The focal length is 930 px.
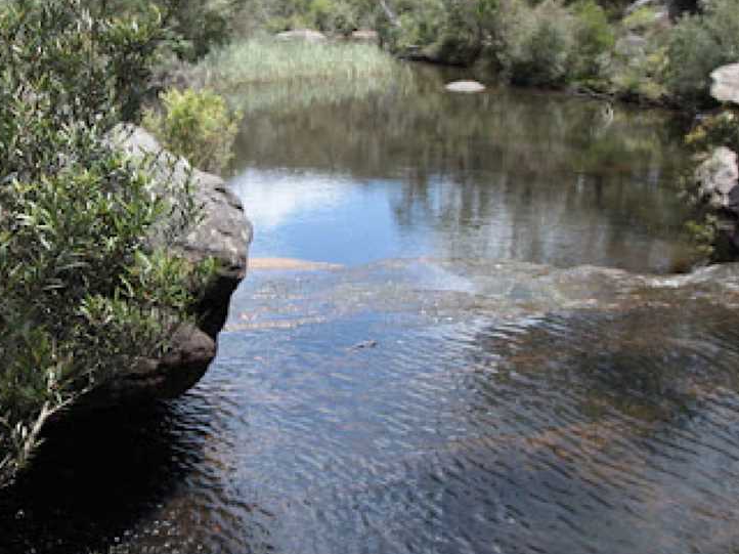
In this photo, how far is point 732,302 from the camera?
1215 cm

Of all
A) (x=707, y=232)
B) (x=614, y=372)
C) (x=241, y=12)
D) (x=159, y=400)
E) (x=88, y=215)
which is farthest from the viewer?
(x=241, y=12)

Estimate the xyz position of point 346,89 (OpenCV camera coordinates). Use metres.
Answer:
(-0.97, -7.86, 38.75)

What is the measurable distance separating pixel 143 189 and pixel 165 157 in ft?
4.76

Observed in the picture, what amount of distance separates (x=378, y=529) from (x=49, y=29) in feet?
13.9

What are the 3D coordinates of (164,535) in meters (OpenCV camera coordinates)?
(-1.45, 1.82, 6.56)

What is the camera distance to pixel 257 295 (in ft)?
41.3

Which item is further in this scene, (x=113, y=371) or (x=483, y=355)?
(x=483, y=355)

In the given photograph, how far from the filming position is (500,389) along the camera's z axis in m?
9.36

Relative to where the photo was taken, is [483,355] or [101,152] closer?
[101,152]

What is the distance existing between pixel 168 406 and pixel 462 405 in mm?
2775

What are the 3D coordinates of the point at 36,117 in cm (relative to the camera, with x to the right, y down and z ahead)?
(-201, -96, 557)

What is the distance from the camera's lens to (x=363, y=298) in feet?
40.9

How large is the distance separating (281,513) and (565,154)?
20.6 m

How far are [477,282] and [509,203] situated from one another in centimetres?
671

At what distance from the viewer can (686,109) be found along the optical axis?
3258cm

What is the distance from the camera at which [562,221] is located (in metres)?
18.5

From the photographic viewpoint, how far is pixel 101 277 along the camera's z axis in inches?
213

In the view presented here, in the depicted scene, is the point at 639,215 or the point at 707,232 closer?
the point at 707,232

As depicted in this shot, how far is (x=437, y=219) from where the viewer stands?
18454 mm

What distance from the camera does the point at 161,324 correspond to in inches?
219

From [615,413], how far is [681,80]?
84.4 feet

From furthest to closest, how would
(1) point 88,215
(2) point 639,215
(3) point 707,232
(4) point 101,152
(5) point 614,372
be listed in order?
1. (2) point 639,215
2. (3) point 707,232
3. (5) point 614,372
4. (4) point 101,152
5. (1) point 88,215
